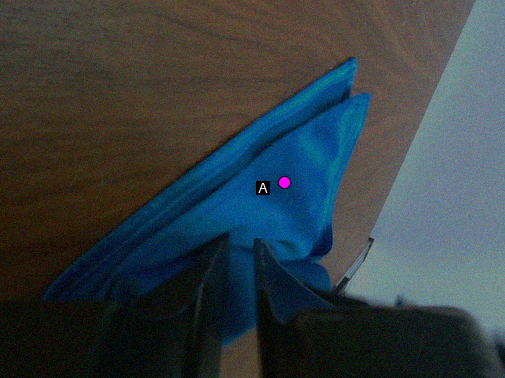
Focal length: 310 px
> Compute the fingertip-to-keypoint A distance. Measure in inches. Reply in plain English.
Looks like 1.8 inches.
